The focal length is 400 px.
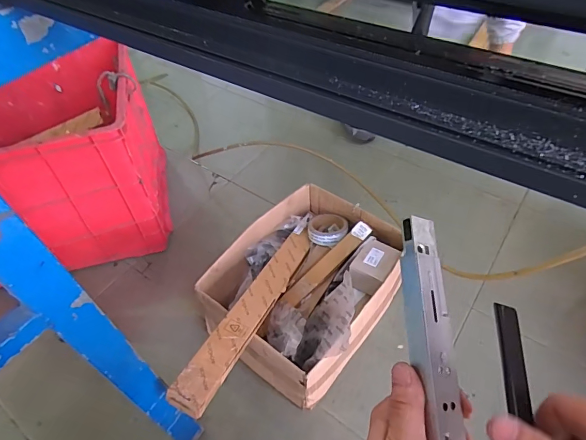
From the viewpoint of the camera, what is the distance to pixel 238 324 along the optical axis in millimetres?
742

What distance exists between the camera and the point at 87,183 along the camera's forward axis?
919 mm

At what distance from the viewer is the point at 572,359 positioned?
90.6 centimetres

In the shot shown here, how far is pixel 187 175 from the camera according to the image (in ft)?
4.520

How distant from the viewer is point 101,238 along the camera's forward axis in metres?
1.014

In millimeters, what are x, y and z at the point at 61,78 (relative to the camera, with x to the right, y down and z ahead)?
(-702, -430, 1193)

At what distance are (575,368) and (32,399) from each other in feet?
4.023

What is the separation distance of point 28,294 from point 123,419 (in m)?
0.589

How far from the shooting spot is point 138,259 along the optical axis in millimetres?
1141

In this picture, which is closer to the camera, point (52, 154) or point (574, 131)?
point (574, 131)

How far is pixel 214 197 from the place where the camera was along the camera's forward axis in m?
1.333

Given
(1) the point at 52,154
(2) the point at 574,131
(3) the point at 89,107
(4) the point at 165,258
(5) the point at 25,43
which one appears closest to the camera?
(2) the point at 574,131

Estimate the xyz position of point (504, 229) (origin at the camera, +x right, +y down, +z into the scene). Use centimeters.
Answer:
(61.2, 2.8, 114.1)

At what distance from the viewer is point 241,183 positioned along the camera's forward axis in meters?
1.368

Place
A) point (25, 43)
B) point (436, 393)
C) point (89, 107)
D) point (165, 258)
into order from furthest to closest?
point (89, 107)
point (165, 258)
point (25, 43)
point (436, 393)

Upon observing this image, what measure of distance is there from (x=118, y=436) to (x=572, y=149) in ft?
3.207

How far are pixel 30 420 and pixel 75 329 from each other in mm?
608

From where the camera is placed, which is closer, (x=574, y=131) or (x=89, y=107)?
(x=574, y=131)

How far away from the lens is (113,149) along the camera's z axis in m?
0.869

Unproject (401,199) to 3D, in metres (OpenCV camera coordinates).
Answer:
(0.358, -0.067, 1.304)

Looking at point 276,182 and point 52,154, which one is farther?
point 276,182

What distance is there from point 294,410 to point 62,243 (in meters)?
0.709

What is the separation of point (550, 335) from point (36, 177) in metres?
1.219
